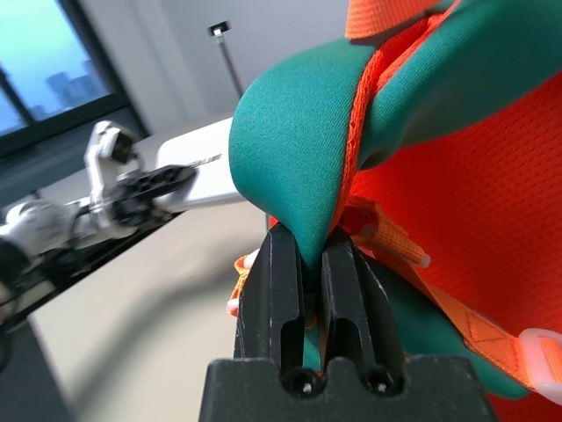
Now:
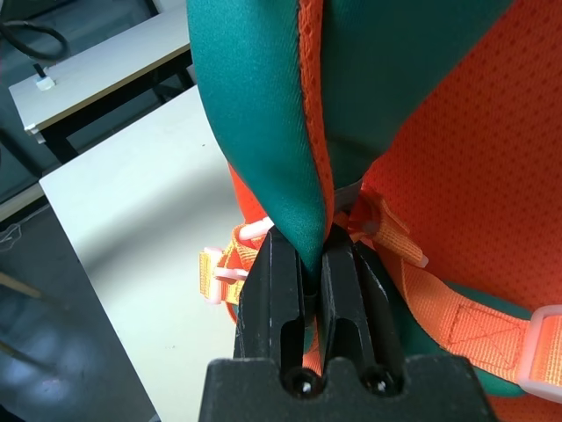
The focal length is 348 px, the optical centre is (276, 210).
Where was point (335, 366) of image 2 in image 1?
on the gripper
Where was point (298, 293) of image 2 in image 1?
on the gripper
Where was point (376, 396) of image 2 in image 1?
on the gripper
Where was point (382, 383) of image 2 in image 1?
on the gripper
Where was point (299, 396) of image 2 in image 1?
on the gripper
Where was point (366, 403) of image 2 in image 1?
on the gripper
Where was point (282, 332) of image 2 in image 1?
on the gripper
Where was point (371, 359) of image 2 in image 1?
on the gripper
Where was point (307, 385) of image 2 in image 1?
on the gripper
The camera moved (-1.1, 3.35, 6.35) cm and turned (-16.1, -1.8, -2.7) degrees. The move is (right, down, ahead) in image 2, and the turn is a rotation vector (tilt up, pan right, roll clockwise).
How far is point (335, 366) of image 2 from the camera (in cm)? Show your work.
In image 1: it moves with the camera, so can't triangulate
Depth ≈ 6.1 cm
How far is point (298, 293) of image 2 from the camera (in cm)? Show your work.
In image 1: it moves with the camera, so can't triangulate
Depth ≈ 8.5 cm
